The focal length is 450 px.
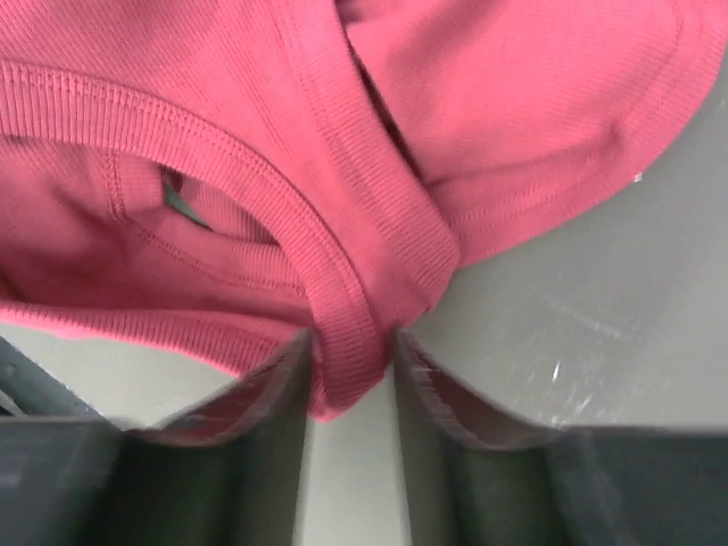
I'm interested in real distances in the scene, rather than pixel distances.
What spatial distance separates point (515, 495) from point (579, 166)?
0.134 metres

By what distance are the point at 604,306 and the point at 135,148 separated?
165 mm

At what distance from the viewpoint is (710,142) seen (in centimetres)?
14.6

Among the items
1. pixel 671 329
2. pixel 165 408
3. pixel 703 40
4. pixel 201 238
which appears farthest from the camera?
pixel 165 408

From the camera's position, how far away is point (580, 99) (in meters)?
0.131

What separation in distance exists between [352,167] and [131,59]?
0.076m

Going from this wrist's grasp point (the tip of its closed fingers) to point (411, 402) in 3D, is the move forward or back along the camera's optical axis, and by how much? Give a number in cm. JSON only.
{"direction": "back", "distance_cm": 6.3}

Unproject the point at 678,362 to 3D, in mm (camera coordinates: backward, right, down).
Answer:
(-148, 106, 29)

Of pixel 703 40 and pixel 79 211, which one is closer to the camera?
pixel 703 40

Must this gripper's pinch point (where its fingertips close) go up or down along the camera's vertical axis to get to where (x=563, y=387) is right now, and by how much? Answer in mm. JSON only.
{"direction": "down", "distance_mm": 19}

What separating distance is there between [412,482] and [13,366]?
0.743 ft

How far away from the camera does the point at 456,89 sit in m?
0.134

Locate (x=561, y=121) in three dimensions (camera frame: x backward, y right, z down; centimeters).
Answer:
(-13.5, 6.0, -4.8)

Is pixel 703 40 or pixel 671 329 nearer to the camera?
pixel 703 40

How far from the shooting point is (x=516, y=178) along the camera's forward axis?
150mm

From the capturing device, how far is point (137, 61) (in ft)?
0.447

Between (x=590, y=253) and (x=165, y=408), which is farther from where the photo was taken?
(x=165, y=408)

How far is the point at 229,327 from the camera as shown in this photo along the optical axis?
15.1cm

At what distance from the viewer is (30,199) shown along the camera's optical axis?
148 millimetres

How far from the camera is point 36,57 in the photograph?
126mm

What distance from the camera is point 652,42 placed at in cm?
12.6

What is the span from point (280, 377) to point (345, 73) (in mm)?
93

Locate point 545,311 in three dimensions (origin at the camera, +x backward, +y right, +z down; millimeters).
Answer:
(-158, 65, 12)

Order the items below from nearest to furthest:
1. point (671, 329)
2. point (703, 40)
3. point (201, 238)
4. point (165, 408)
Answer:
point (703, 40)
point (671, 329)
point (201, 238)
point (165, 408)

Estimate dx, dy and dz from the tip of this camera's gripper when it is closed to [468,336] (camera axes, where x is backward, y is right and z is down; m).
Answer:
(-0.015, 0.042, 0.002)

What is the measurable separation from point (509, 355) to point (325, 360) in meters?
0.067

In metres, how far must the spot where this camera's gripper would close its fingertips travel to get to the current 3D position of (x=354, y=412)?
0.042
